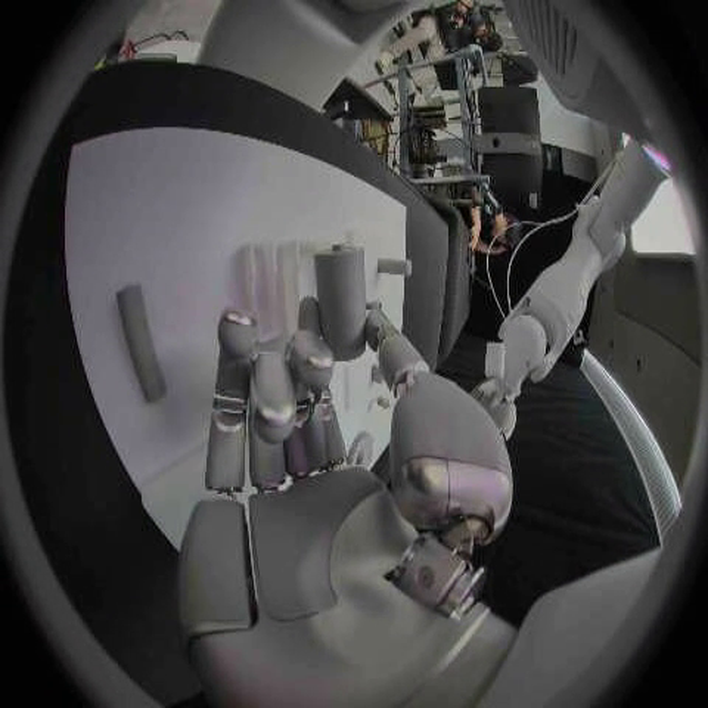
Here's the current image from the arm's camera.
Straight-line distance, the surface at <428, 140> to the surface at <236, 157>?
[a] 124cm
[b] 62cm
[a] 124cm
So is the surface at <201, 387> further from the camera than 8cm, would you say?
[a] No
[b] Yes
[b] Yes
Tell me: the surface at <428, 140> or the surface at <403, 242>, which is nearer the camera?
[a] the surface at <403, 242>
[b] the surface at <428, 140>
[a] the surface at <403, 242>
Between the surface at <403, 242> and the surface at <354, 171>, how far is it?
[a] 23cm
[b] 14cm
[b] 14cm
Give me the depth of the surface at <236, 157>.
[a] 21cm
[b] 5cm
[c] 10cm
[c] 10cm
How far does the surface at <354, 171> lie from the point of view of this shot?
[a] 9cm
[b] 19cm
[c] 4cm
[b] 19cm
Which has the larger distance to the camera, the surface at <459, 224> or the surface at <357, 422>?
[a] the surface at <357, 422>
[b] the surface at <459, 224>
[b] the surface at <459, 224>
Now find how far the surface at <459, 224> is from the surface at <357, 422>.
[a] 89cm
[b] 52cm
[a] 89cm
